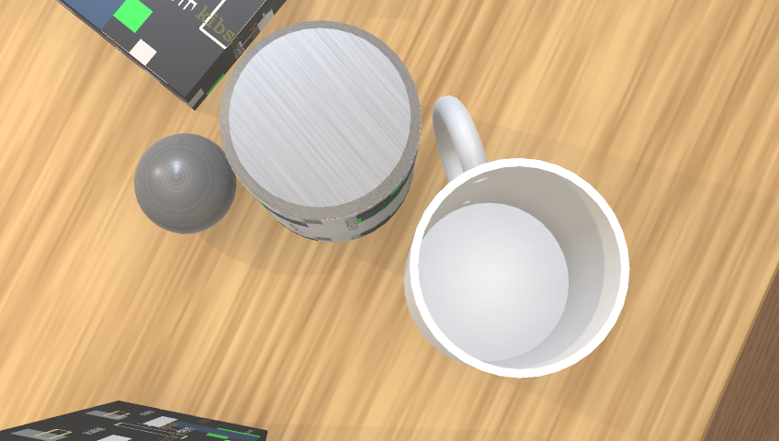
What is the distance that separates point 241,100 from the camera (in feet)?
1.304

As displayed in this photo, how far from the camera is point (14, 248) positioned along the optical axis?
0.502 metres

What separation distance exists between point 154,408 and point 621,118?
0.824 feet

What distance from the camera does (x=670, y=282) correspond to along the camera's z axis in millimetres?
502

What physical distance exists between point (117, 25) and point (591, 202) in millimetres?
228

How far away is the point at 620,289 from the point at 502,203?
0.395ft

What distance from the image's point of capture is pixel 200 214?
46.8cm

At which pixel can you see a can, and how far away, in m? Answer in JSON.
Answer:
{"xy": [322, 129], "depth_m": 0.397}

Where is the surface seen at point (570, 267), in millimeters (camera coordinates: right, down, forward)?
(81, 21, 492)

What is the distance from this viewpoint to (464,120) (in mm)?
410

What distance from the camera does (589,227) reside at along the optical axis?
42.4 centimetres

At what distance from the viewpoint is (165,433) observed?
414 millimetres

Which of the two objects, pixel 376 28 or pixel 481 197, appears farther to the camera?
pixel 376 28

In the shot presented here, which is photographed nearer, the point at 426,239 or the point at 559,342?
the point at 559,342

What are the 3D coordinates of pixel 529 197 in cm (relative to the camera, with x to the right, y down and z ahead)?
(5.9, -0.9, 46.2)

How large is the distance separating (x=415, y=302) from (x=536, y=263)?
0.126 metres

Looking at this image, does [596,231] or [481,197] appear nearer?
[596,231]

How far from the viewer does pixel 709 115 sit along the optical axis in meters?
0.510
